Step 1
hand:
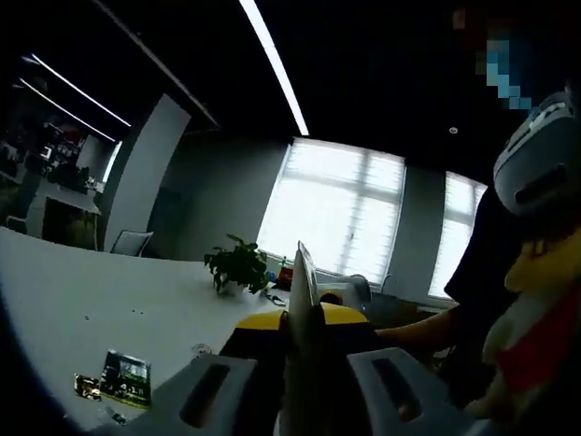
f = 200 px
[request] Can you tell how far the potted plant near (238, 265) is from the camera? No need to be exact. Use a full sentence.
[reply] From the look of it, the potted plant near (238, 265) is 102 centimetres from the camera.
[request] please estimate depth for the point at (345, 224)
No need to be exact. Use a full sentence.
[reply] Seen from the camera, the point at (345, 224) lies at a depth of 252 centimetres.
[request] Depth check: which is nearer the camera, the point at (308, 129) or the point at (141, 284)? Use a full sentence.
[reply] In the comparison between the point at (308, 129) and the point at (141, 284), the closer to the camera is the point at (141, 284).
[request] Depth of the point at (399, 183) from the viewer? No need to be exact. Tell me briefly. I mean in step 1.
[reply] The point at (399, 183) is at a depth of 243 centimetres.
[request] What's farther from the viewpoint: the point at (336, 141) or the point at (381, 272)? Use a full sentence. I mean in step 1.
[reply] Of the point at (336, 141) and the point at (381, 272), the one with the larger depth is the point at (336, 141).
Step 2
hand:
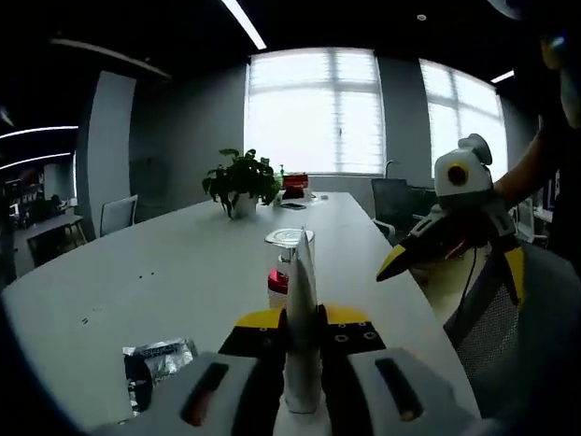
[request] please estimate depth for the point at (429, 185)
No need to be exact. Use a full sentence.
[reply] The distance between the lens and the point at (429, 185) is 209 centimetres.
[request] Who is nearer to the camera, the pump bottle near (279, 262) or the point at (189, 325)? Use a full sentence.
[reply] Of the pump bottle near (279, 262) and the point at (189, 325), nearest the camera position is the pump bottle near (279, 262).
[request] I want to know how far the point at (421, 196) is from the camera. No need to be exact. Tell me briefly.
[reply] The depth of the point at (421, 196) is 180 centimetres.
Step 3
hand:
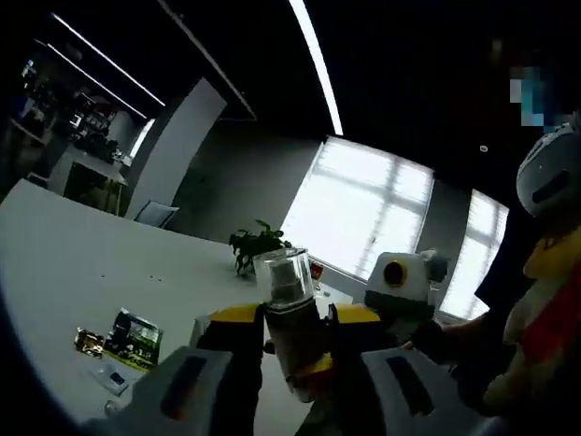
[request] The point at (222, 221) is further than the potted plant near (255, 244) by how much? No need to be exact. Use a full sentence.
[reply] In this image, the point at (222, 221) is behind the potted plant near (255, 244) by roughly 203 centimetres.
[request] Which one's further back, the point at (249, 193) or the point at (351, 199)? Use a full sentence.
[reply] Between the point at (351, 199) and the point at (249, 193), the one that lies farther from the camera is the point at (249, 193).
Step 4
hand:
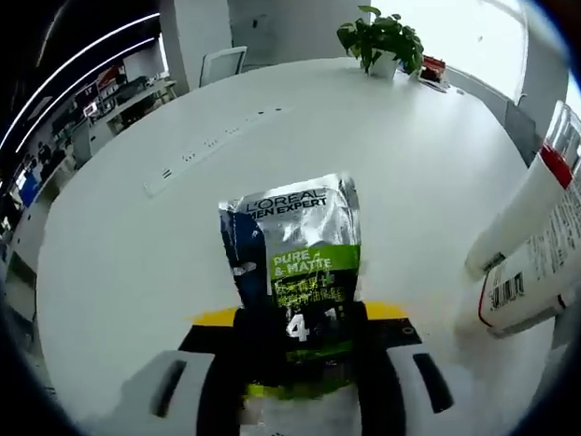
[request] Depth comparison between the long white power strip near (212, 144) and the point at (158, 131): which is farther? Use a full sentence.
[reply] When the long white power strip near (212, 144) and the point at (158, 131) are compared by camera distance, the farther is the point at (158, 131).
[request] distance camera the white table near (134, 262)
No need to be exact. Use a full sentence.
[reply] Relative to the camera, the white table near (134, 262) sits at a depth of 16 centimetres.
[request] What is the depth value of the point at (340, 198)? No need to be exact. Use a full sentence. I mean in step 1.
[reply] The range from the camera to the point at (340, 198) is 261 centimetres.
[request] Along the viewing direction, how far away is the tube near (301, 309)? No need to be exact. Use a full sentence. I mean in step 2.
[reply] The camera sees the tube near (301, 309) at a depth of 9 centimetres.
